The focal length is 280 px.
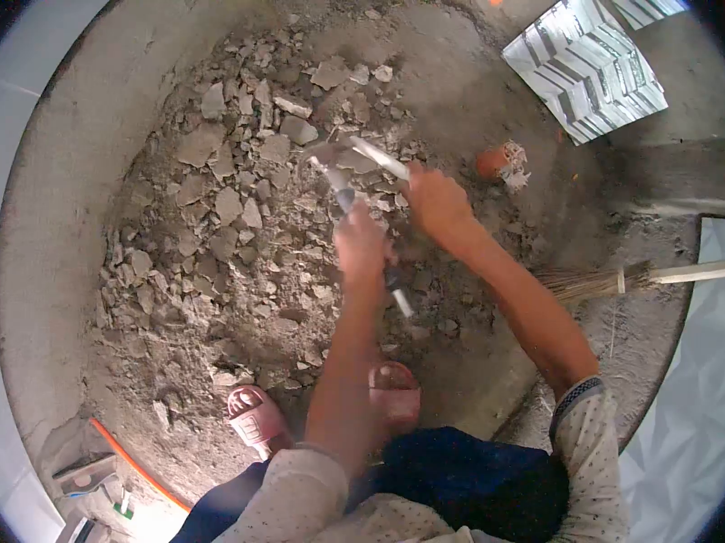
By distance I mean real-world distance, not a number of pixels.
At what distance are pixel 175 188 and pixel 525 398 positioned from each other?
26.11 inches

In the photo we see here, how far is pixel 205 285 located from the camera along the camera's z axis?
421 mm

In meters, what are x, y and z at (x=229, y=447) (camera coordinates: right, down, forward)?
(-0.308, 0.408, 0.499)

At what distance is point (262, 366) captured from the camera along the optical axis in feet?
1.537

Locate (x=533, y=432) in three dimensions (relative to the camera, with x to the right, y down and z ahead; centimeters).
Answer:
(24.3, 22.6, 29.0)

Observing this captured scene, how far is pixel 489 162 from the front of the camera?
0.468 metres

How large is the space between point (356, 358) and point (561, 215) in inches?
21.49

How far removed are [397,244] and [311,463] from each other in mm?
371

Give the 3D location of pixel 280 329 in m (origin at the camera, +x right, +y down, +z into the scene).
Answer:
(-0.146, 0.103, 0.477)

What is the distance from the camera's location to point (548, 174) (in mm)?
501

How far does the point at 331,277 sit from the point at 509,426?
0.364 metres

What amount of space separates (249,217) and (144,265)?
0.728ft

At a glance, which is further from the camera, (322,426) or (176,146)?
(176,146)

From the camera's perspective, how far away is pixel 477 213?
500 millimetres

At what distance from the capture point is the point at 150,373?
0.455 meters

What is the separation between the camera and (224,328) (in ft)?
1.494

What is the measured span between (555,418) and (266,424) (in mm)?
475

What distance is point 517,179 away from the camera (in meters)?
0.408

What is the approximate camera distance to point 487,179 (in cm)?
48.3
